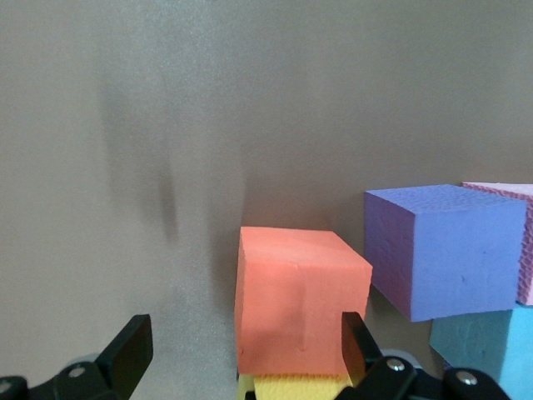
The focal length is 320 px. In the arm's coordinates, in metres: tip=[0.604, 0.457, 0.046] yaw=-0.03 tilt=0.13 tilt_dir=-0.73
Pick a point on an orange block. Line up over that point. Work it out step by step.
Orange block: pixel (300, 300)
Spot straight below the gripper: (247, 318)
Error right in the image ≈ 0.025 m
Error up in the image ≈ 0.016 m
Image right, in the arm's axes = (cos(yaw), sin(yaw)) = (cos(-0.03), sin(-0.03)) = (1.000, -0.030)
Image up, in the arm's axes = (-sin(yaw), cos(yaw)) = (0.030, 1.000)
Move = error right × image right + error up × image up = 0.025 × (1.000, -0.030) + 0.016 × (0.030, 1.000) = (0.025, 0.015) m
Target = tip + move = (0.604, 0.457) + (0.025, 0.015) = (0.629, 0.472) m
Length of the move = √(0.025² + 0.015²) = 0.029 m
Lined up before moving (within 0.02 m)? 0.029 ≥ 0.02, so no
